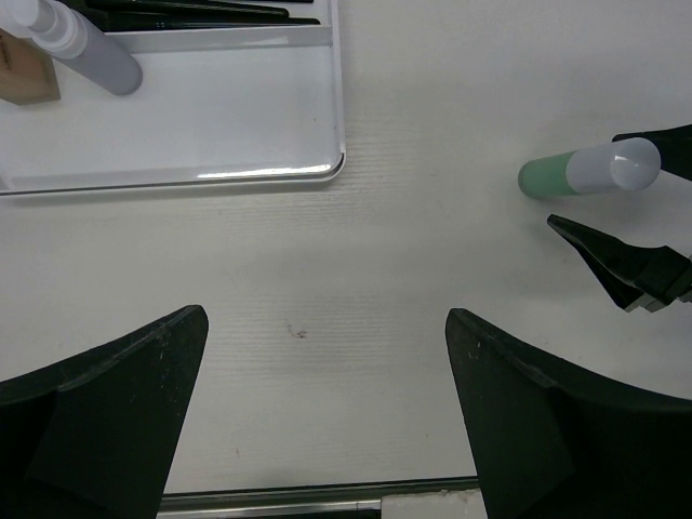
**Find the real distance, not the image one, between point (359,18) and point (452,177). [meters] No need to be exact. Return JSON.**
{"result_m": 0.14}

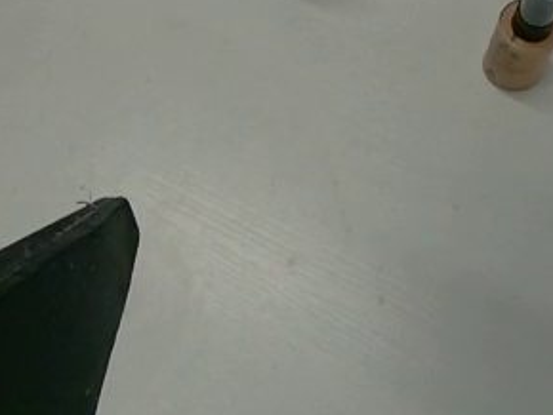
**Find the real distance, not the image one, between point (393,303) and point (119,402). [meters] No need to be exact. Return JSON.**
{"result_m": 0.15}

